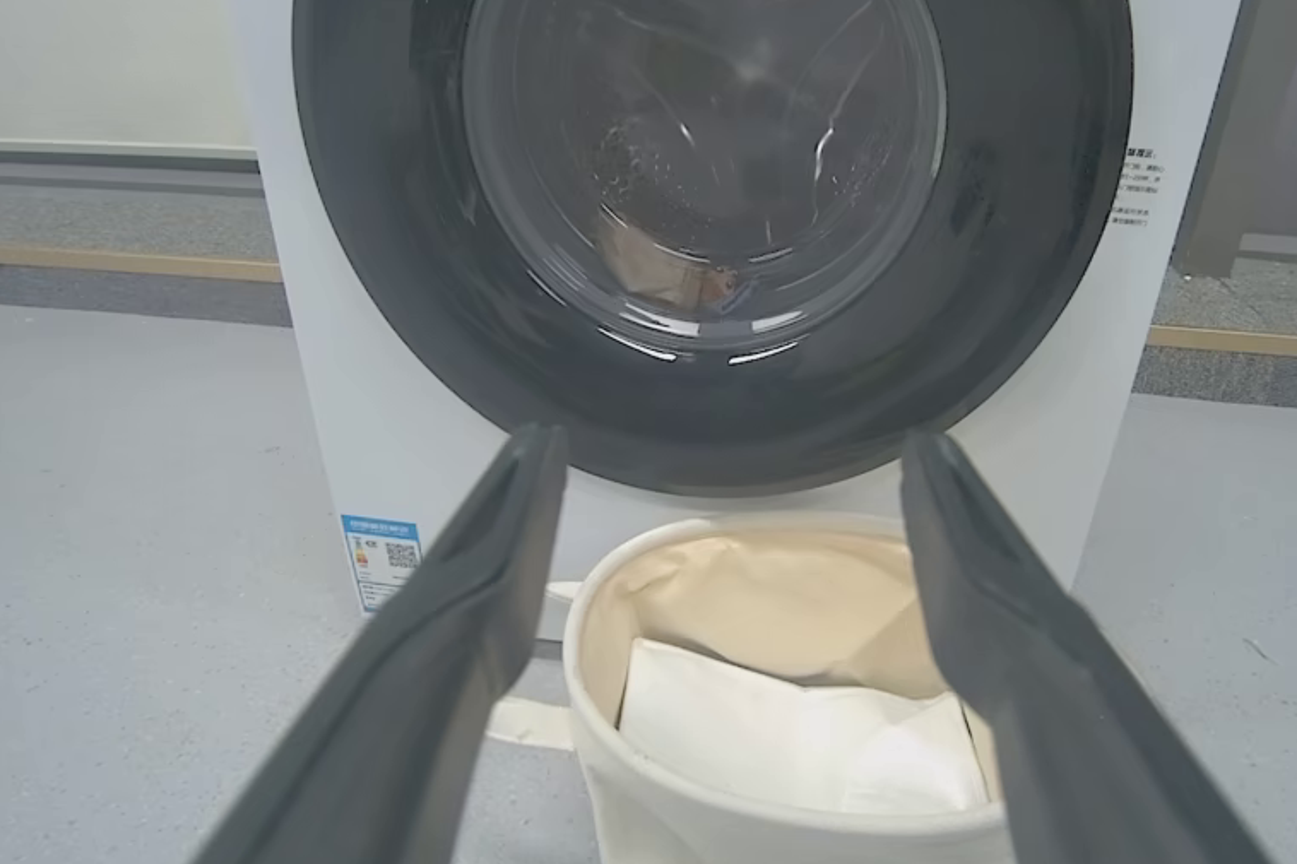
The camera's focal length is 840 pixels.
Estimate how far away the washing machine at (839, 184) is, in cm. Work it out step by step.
Actual size ≈ 58.9 cm
Endpoints: (264, 184), (1186, 184)
Apparent size = 1186 - 264 = 922 px
Distance from the camera = focal length · actual size / apparent size = 840 · 58.9 / 922 = 53.7 cm
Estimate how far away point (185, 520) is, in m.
0.935
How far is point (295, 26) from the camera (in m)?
0.482
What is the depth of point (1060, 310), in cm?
50.0
